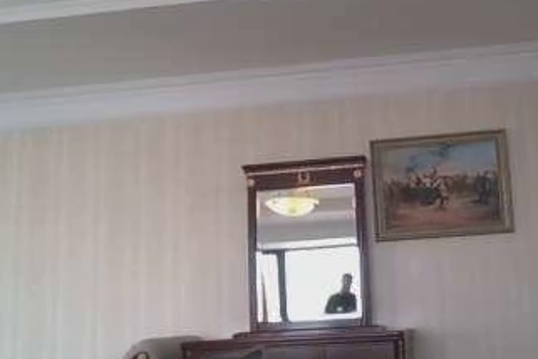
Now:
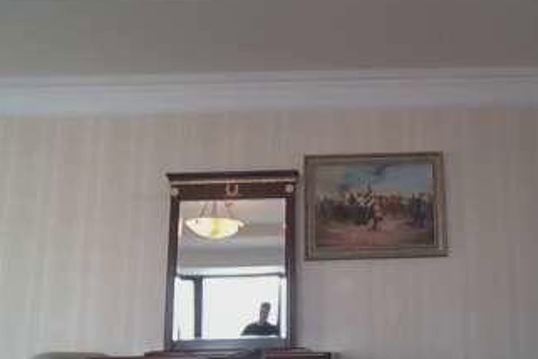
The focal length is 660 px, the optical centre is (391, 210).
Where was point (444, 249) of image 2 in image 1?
[511, 225]
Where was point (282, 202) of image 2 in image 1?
[351, 186]
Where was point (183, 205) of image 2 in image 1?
[259, 195]
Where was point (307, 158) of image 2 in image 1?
[373, 143]
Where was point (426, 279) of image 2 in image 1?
[494, 255]
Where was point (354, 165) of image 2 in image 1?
[419, 147]
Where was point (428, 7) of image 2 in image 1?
out of view
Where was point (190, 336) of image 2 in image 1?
[275, 315]
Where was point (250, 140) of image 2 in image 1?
[318, 128]
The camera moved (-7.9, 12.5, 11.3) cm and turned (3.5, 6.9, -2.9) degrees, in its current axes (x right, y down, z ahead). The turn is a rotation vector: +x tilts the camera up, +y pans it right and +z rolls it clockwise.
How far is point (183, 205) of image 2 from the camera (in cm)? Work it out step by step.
In image 1: (259, 195)
Lens distortion: small
Without the rotation = (259, 195) rotated by (-3.5, -6.9, 2.9) degrees = (174, 227)
Disparity in y = 227 − 205 = 22 px
Pixels from centre = 227 − 210 = 17 px
Depth = (focal length × move down − pixels from centre × move ahead) / disparity = (660 × 12.5 − 17 × 11.3) / 22 = (8250 − 192.1) / 22 = 8057.9 / 22 = 366.3 cm
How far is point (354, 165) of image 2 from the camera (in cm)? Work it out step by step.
In image 1: (419, 147)
Lens distortion: small
Without the rotation = (419, 147) rotated by (-3.5, -6.9, 2.9) degrees = (342, 187)
Disparity in y = 187 − 165 = 22 px
Pixels from centre = 187 − 210 = -23 px
Depth = (focal length × move down − pixels from centre × move ahead) / disparity = (660 × 12.5 − (-23) × 11.3) / 22 = (8250 − (-259.9)) / 22 = 8509.9 / 22 = 386.8 cm
